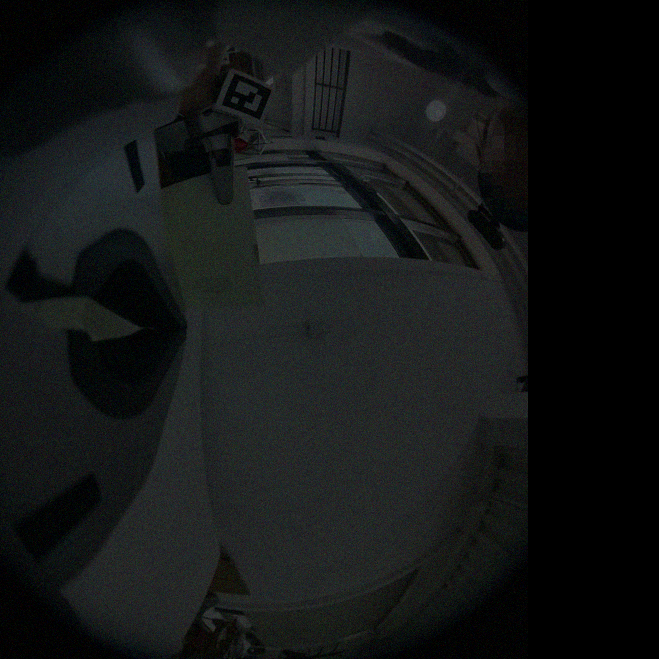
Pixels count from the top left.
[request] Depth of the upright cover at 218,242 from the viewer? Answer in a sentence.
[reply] I'd estimate 0.27 m.
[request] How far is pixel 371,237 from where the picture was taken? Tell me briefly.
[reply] Maybe 1.37 m.
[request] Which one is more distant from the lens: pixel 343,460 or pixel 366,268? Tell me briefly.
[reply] Pixel 366,268, I'd say.
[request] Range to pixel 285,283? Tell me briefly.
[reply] 0.74 m or so.
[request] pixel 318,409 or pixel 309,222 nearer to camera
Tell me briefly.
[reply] Going with pixel 318,409.
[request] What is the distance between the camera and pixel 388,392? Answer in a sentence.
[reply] Pixel 388,392 sits about 0.56 m away.
